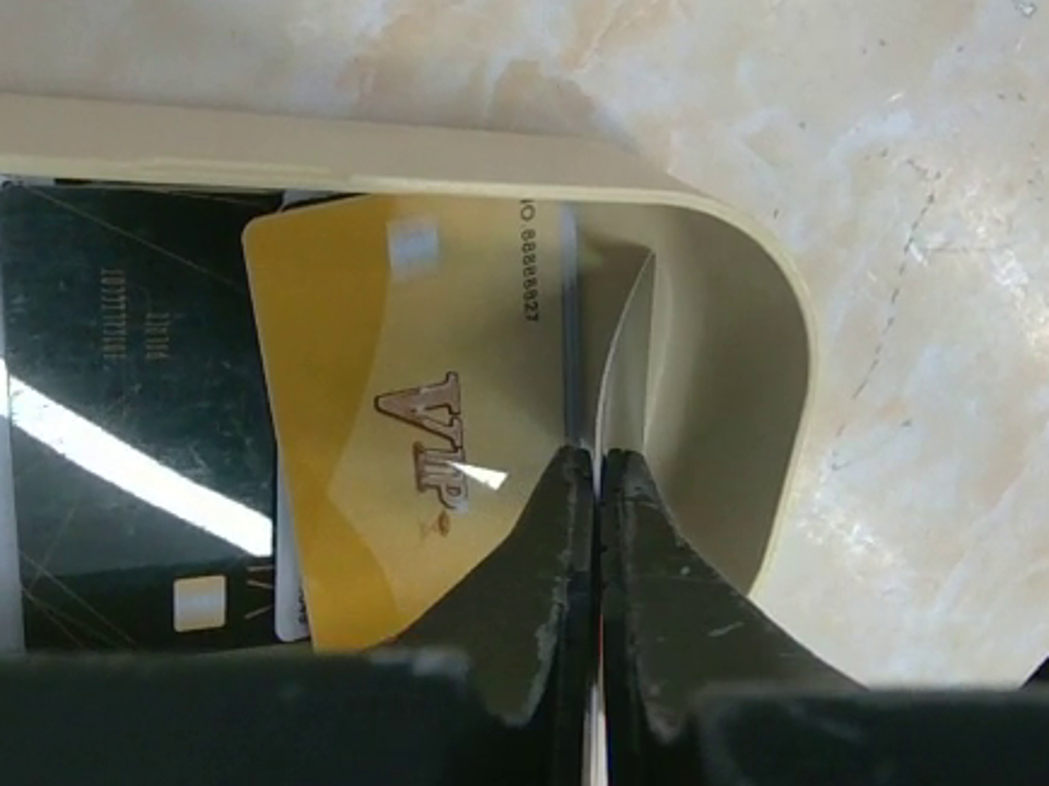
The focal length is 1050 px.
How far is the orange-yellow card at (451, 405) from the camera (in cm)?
17.8
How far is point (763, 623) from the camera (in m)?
0.087
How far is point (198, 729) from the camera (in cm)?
3.2
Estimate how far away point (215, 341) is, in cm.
16.4
